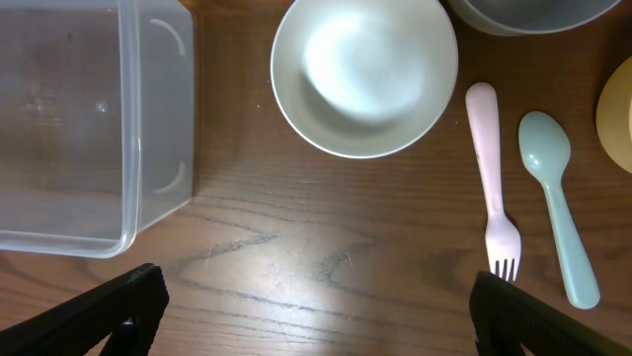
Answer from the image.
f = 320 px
Does the end effector have to travel left to line up with the white bowl @ column 362, row 67? Write 1 for yes and 0 for no. 0
Determine the lateral and vertical displacement of the end effector required to align it with the yellow bowl @ column 615, row 100 in the gripper's frame. I need it in metres. No need to be exact. right: 0.20 metres; up: 0.03 metres
From the wrist camera's point of view, how high or low is the white bowl @ column 362, row 67 relative to the gripper's aim, in metres? No need to be exact. up: 0.05 metres
In gripper coordinates, how is the pink fork offset from the fingertips, in metres? No need to be exact. right: 0.12 metres; up: 0.02 metres; forward: 0.17 metres
Need the left-right offset of the pale green spoon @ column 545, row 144 wrt the fingertips. I need it in metres. No need to be exact. right: 0.17 metres
Would the hand remain short of the pale green spoon following a 0.07 metres forward move along its axis? Write 1 for yes and 0 for no. 1
